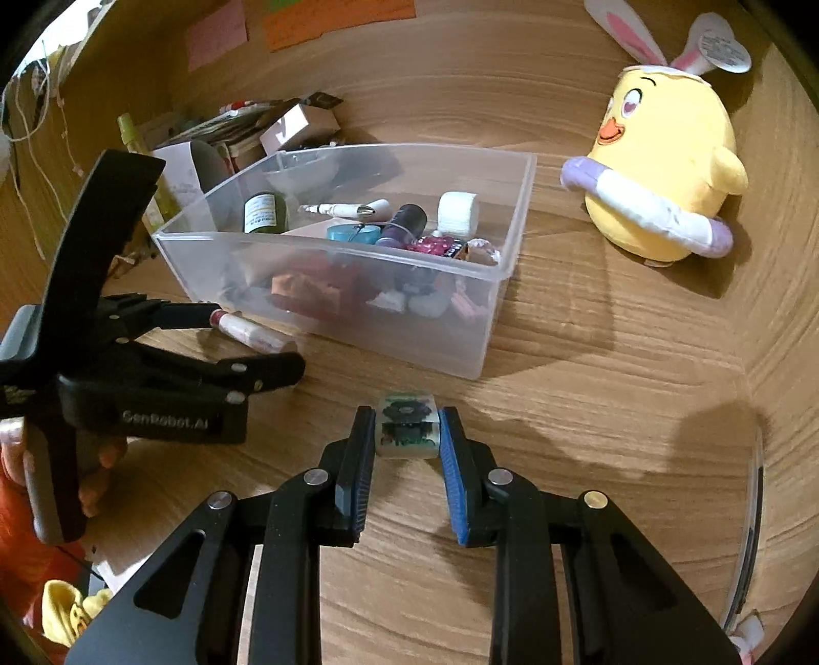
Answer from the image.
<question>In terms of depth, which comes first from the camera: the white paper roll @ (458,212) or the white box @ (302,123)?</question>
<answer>the white paper roll</answer>
